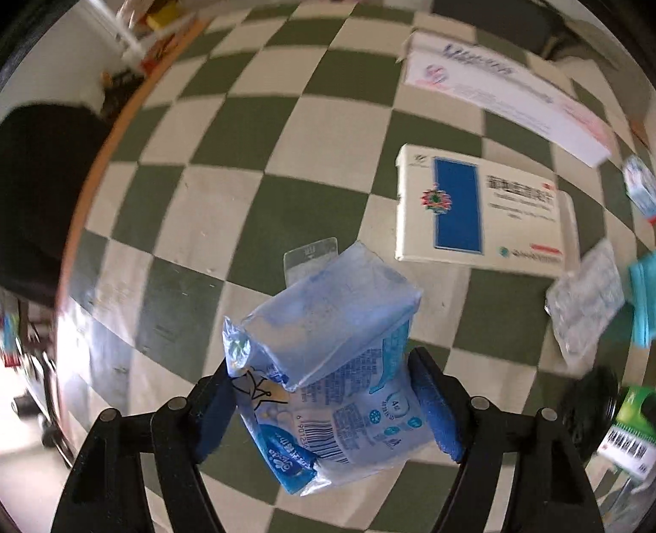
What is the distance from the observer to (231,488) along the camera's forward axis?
0.538 ft

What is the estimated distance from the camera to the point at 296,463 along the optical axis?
3.21 inches

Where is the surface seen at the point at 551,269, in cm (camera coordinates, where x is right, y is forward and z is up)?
(19.9, 16.8, 0.0)

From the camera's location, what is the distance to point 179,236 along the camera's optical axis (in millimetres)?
211

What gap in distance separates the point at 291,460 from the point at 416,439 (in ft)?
0.171

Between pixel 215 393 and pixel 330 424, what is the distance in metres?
0.048

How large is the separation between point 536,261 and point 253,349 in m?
0.225

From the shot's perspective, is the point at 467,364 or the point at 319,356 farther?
the point at 467,364

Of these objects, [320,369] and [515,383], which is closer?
[320,369]

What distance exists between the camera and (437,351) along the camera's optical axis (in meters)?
0.174

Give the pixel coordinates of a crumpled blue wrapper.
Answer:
[325, 375]

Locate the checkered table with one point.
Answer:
[240, 131]

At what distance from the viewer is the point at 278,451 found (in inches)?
3.27

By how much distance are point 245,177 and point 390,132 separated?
136 millimetres

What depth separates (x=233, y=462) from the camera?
6.61 inches

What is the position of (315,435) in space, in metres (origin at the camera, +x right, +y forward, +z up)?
(-0.005, 0.090, -0.068)

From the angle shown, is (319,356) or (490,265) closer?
(319,356)

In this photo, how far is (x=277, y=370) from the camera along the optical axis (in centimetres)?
9.4

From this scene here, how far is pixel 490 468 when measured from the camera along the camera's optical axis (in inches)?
1.57
